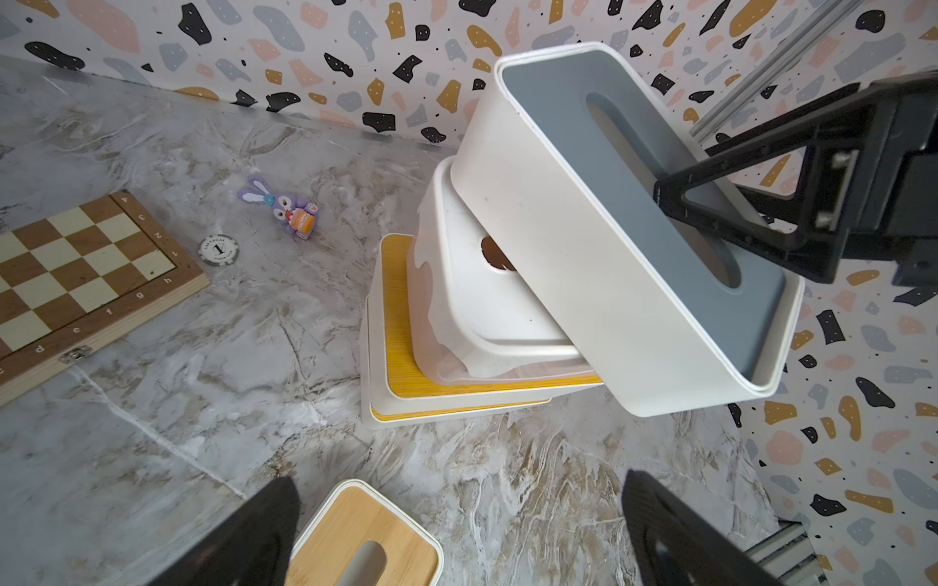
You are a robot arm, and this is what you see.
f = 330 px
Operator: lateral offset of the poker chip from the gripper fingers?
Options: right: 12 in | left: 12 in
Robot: left: 12 in
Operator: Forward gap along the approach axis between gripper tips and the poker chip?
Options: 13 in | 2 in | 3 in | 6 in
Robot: 13 in
